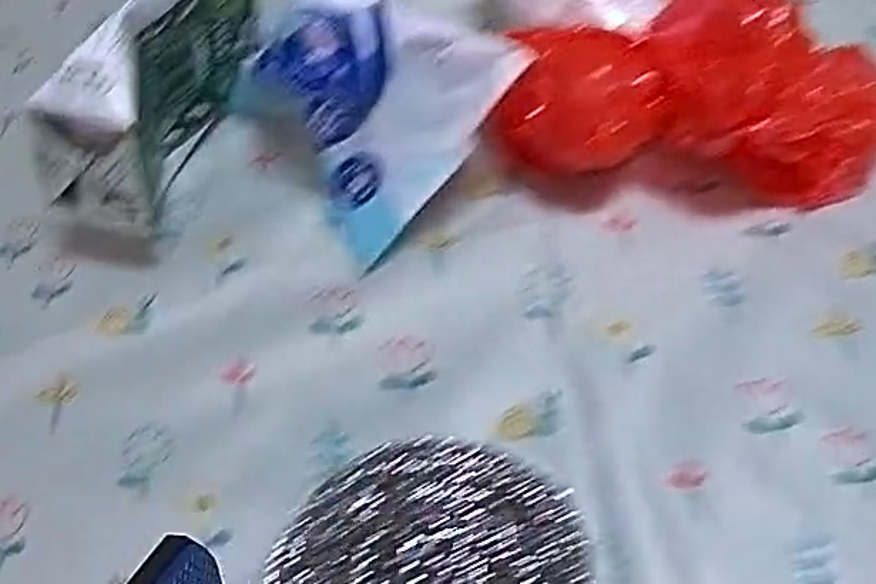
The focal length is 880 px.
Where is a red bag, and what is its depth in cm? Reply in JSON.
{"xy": [586, 107], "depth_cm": 27.6}
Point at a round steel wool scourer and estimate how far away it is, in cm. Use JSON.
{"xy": [428, 583], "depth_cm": 18.4}
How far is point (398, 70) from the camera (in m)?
0.272
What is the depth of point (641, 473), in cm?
24.1
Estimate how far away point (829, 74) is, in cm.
28.8
